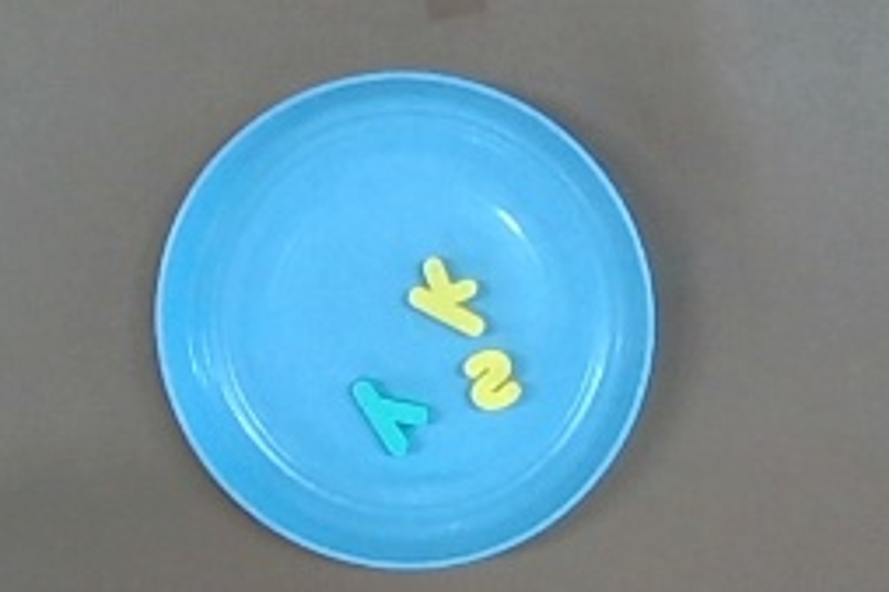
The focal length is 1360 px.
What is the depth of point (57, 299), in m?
0.56
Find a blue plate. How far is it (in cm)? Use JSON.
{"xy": [306, 369], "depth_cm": 55.9}
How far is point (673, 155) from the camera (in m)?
0.55
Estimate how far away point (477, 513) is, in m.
0.56
